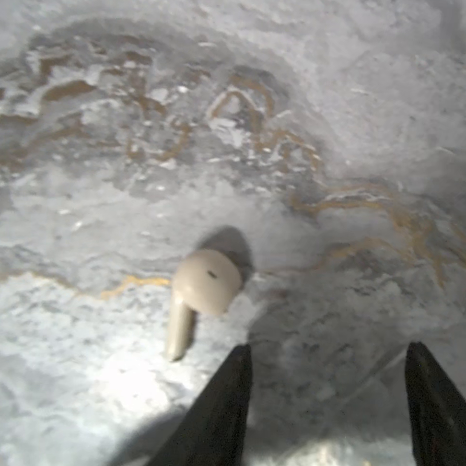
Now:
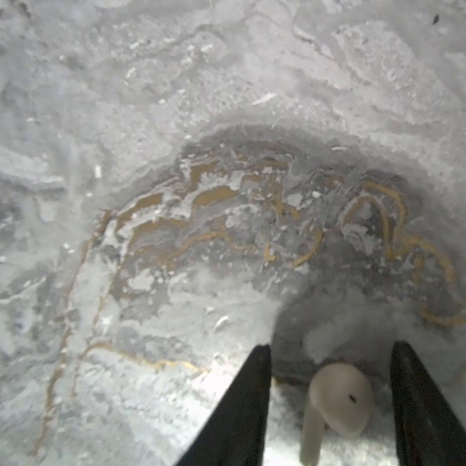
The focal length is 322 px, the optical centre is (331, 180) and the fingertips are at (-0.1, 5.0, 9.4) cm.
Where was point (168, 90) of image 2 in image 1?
out of view
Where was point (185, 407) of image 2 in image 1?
[33, 321]
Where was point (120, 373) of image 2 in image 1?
out of view
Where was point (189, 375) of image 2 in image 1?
[37, 285]
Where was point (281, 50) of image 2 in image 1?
out of view
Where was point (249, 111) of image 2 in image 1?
[108, 4]
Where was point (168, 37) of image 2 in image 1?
out of view
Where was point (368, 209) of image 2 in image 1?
[236, 103]
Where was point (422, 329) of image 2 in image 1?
[290, 216]
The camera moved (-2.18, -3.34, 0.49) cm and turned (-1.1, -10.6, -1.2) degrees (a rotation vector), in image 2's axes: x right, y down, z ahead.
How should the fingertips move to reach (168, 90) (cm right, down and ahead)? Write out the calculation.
Same point in image 1: out of view, so can't triangulate
Estimated depth ~ 10.7 cm
Right of the camera ~ -5.4 cm
Down from the camera ~ -2.8 cm
Offset = (right, down, depth) - fingertips = (-5.4, -2.8, 10.7) - (-0.1, 5.0, 9.4) = (-5.3, -7.8, 1.3) cm
Between the fingers? no
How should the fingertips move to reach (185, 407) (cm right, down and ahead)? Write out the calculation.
Same point in image 1: (33, 321)
Lens distortion: small
With the camera's turn undone = (33, 321) rotated by (1.1, 10.6, 1.2) degrees = (128, 291)
Parallax in y = 291 - 407 = -116 px
Pixels from centre = 291 - 180 = 111 px
Depth = (focal length * move down - pixels from centre * move ahead) / parallax = (322 * (-3.34) - 111 * 0.49) / (-116) = (-1075.48 - 54.39) / (-116) = -1129.87 / (-116) = 9.7 cm
Right of the camera ~ -4.4 cm
Down from the camera ~ 6.5 cm
Offset = (right, down, depth) - fingertips = (-4.4, 6.5, 9.7) - (-0.1, 5.0, 9.4) = (-4.3, 1.5, 0.3) cm
Between the fingers? maybe
